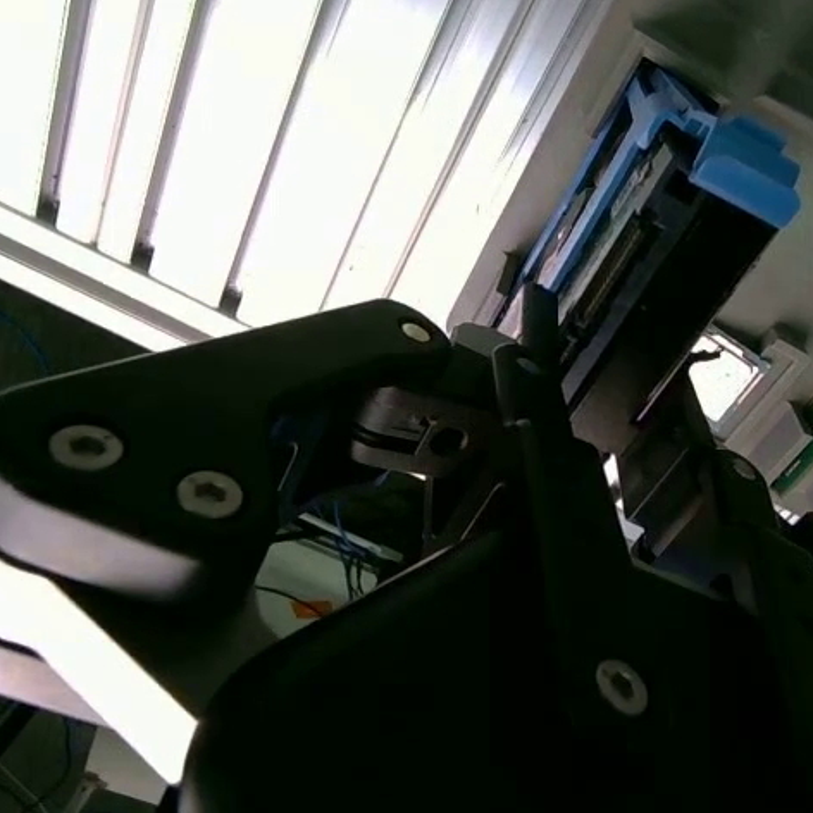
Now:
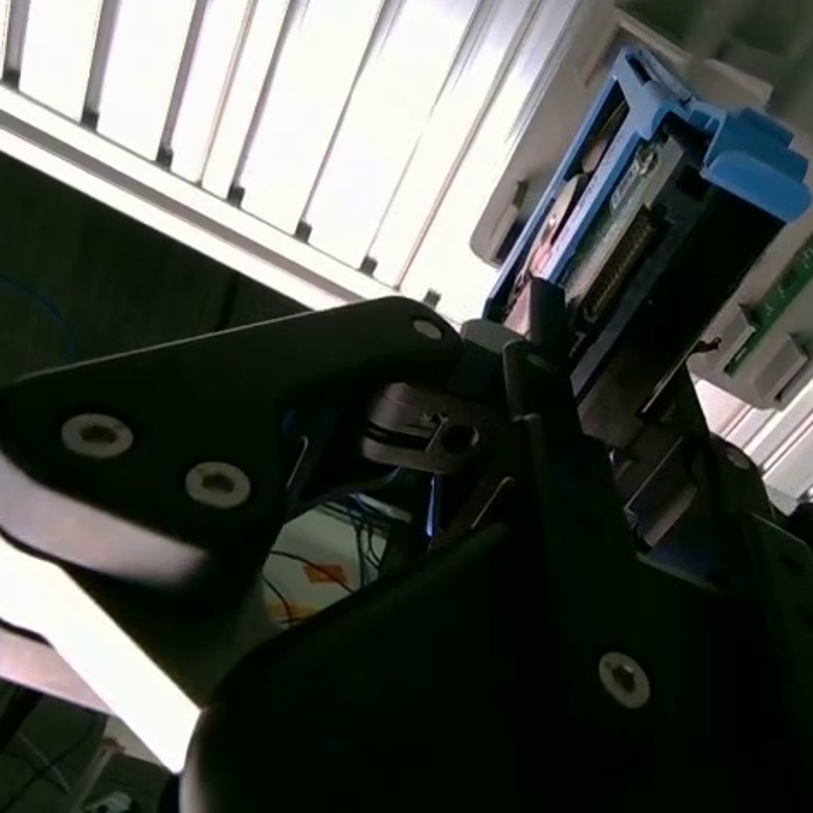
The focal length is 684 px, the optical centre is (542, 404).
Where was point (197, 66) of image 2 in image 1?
[77, 96]
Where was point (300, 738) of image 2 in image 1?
on the gripper
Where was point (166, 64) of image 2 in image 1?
[36, 94]
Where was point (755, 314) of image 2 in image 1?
[809, 414]
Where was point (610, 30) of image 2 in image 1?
[631, 58]
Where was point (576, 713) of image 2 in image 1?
on the gripper
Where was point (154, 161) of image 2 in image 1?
[34, 216]
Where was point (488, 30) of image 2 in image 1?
[460, 50]
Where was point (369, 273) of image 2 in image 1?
hidden
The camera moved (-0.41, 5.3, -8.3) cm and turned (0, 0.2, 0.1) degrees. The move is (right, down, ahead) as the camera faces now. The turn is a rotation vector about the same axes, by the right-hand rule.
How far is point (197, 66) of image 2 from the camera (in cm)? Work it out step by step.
In image 1: (77, 96)
Lens distortion: small
Corrected for the turn = (77, 96) rotated by (0, -0.2, -0.1) degrees = (73, 96)
Parallax in x = 73 - 197 = -124 px
Pixels from centre = 73 - 542 = -469 px
Depth = (focal length * move right - pixels from centre * move ahead) / parallax = (684 * (-0.41) - (-469) * (-8.3)) / (-124) = (-280.44 - 3892.7) / (-124) = -4173.14 / (-124) = 33.7 cm
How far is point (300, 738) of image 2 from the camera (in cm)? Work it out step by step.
In image 1: it moves with the camera, so can't triangulate
Estimated depth ≈ 5.5 cm
